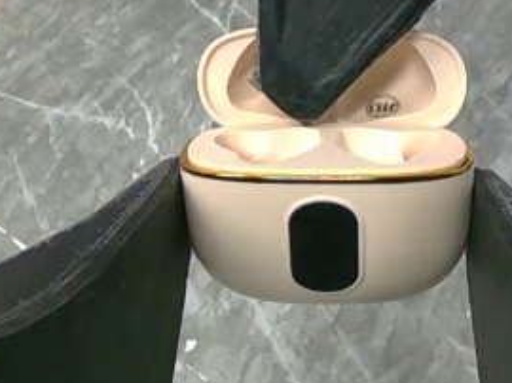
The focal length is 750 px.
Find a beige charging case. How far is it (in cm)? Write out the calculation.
Location: (340, 209)
Opposite edges: (182, 164), (471, 164)
Size in pixels = 471 − 182 = 289 px
Physical size ≈ 5.1 cm
Depth = focal length × physical size / size in pixels = 750 × 5.1 / 289 = 13.2 cm
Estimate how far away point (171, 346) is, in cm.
12.7
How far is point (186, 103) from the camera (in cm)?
47.9
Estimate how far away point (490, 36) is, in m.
0.483
